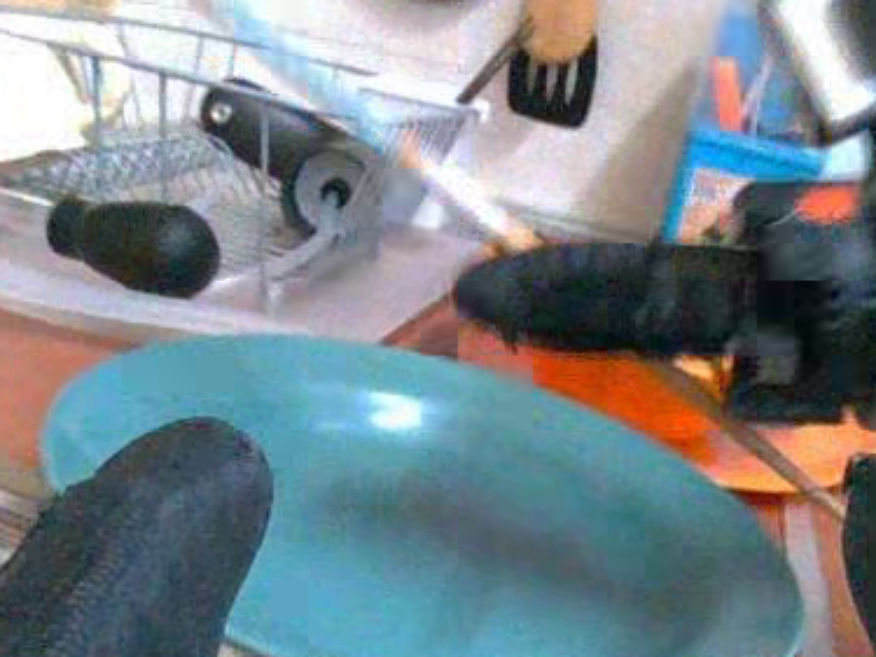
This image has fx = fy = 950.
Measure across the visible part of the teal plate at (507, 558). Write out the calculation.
Real span ≈ 21.8 cm
Edges: (47, 420), (797, 645)
Span in the image = sqrt((797 - 47)^2 + (645 - 420)^2) = 783 px
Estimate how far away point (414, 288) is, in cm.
55.7
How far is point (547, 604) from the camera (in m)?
0.294
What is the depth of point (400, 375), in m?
0.386
